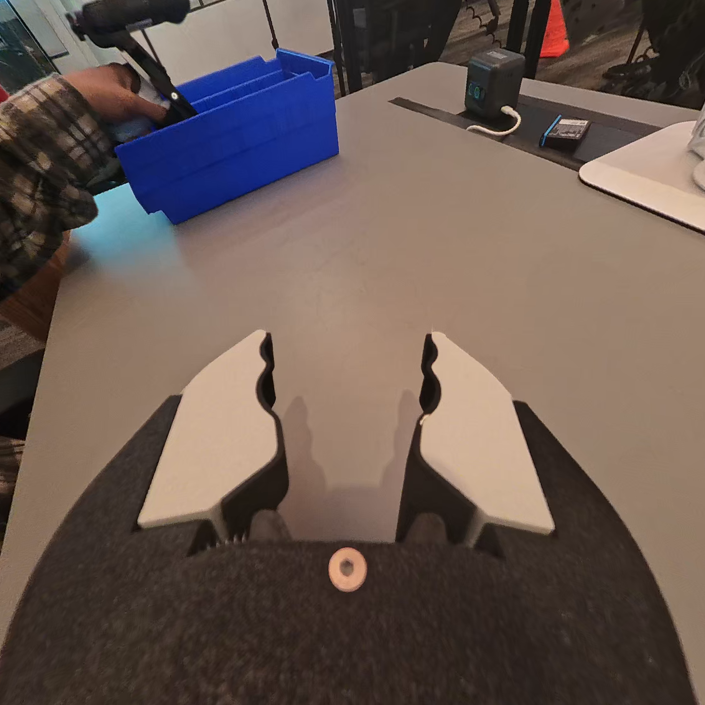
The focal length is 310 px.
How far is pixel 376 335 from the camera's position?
0.250 metres

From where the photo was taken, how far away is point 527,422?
0.271 feet

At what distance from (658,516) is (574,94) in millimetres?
558

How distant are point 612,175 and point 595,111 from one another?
0.173m

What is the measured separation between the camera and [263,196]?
1.427ft

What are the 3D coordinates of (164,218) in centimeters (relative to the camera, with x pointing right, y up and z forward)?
(-27.4, 19.5, 45.1)

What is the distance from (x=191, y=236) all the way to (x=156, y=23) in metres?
0.235

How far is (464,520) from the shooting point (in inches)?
2.50

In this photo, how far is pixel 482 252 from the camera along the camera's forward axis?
285 mm

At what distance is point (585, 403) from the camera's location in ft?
0.619

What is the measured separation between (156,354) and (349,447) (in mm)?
207

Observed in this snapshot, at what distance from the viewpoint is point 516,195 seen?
0.328 metres

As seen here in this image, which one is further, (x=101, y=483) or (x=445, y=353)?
(x=445, y=353)

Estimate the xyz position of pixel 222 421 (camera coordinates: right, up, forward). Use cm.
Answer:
(-3.4, -1.8, 8.0)

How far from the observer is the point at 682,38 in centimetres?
151.1

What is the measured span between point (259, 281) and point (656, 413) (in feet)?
1.067

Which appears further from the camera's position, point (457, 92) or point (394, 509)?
point (457, 92)

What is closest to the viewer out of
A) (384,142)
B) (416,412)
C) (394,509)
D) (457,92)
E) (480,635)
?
(480,635)

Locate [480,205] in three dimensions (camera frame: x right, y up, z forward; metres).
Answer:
(0.135, 0.155, 0.328)

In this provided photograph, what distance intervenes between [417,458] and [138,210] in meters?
0.596

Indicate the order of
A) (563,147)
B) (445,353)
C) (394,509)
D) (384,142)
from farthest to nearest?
(384,142)
(563,147)
(394,509)
(445,353)

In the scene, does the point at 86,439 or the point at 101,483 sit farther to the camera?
the point at 86,439

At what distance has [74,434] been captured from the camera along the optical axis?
0.246 m
